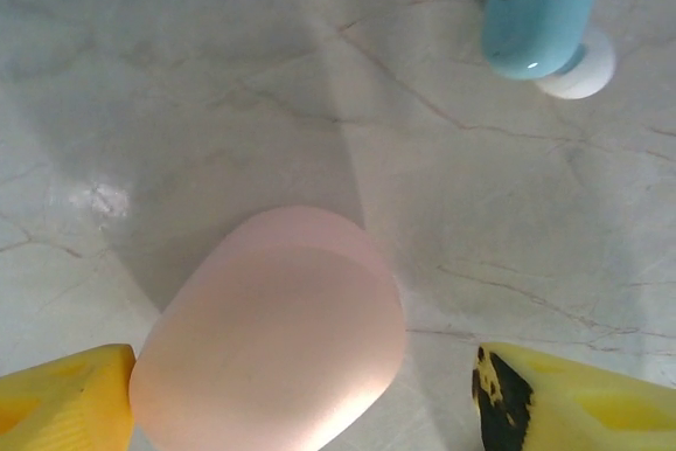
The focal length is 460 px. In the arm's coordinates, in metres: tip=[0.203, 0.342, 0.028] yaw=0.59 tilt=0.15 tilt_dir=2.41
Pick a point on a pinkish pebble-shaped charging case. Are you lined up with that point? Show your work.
Pinkish pebble-shaped charging case: at (273, 339)
Where the gripper would land: (304, 367)
Gap right in the image ≈ -0.005 m
Gap up in the image ≈ 0.012 m
Image right, in the arm's axes = (cos(yaw), sin(yaw)) = (cos(0.59), sin(0.59)) = (0.831, 0.556)
Image up, in the arm's axes = (-sin(yaw), cos(yaw)) = (-0.556, 0.831)
Move = gap right × image right + gap up × image up = -0.005 × (0.831, 0.556) + 0.012 × (-0.556, 0.831) = (-0.011, 0.007) m
Goal = tip + move = (0.203, 0.342) + (-0.011, 0.007) = (0.192, 0.349) m
Length of the move = √((-0.011)² + 0.007²) = 0.013 m
Lined up (within 0.02 m)? 0.013 < 0.02, so yes
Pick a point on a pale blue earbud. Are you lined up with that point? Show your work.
Pale blue earbud: at (538, 12)
Where the gripper would land: (304, 367)
Gap right in the image ≈ 0.037 m
Gap up in the image ≈ 0.066 m
Image right, in the arm's axes = (cos(yaw), sin(yaw)) = (cos(0.59), sin(0.59)) = (0.831, 0.556)
Image up, in the arm's axes = (-sin(yaw), cos(yaw)) = (-0.556, 0.831)
Move = gap right × image right + gap up × image up = 0.037 × (0.831, 0.556) + 0.066 × (-0.556, 0.831) = (-0.006, 0.075) m
Goal = tip + move = (0.203, 0.342) + (-0.006, 0.075) = (0.197, 0.417) m
Length of the move = √((-0.006)² + 0.075²) = 0.075 m
Lined up (within 0.02 m)? 0.075 ≥ 0.02, so no
